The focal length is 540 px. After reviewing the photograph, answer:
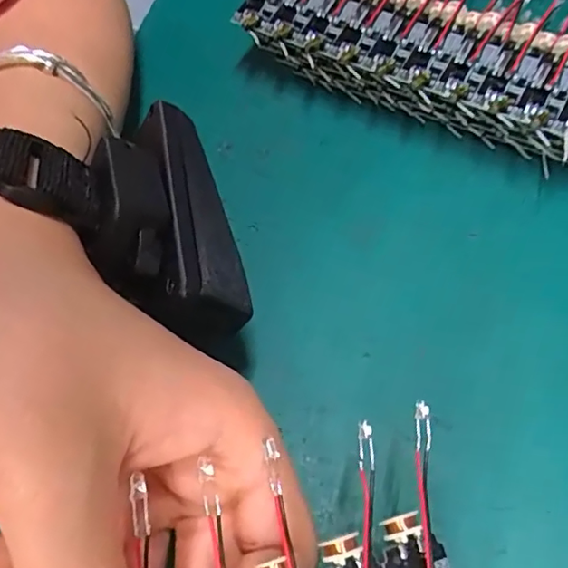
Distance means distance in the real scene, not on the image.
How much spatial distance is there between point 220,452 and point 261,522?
20mm

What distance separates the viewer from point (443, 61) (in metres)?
0.228

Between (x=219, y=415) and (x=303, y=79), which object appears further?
(x=303, y=79)

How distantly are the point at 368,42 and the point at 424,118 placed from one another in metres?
0.041

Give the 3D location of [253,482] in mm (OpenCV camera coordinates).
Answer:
(-7, 46, 124)

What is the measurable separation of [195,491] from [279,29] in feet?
0.635

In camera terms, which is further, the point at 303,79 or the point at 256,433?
the point at 303,79

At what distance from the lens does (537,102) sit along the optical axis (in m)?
0.212

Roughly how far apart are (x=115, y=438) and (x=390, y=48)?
0.620ft

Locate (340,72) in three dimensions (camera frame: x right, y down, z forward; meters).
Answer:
(0.024, -0.091, 0.242)

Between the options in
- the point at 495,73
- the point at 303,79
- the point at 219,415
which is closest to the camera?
the point at 219,415

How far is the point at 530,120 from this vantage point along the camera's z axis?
0.697 ft

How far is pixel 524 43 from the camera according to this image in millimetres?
227

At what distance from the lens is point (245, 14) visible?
0.242m

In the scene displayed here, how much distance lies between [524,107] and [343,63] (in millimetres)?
73

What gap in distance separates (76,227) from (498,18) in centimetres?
19.2

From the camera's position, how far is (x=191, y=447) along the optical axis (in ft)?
0.389

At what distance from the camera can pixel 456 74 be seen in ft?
0.722

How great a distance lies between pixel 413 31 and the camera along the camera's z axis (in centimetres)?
23.4

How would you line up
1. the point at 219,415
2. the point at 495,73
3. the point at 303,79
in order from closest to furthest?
the point at 219,415 < the point at 495,73 < the point at 303,79

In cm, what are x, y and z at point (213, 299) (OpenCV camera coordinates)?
(-1.9, 0.4, 14.5)

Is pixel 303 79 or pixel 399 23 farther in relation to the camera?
pixel 303 79

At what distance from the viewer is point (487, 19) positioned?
23.2 cm
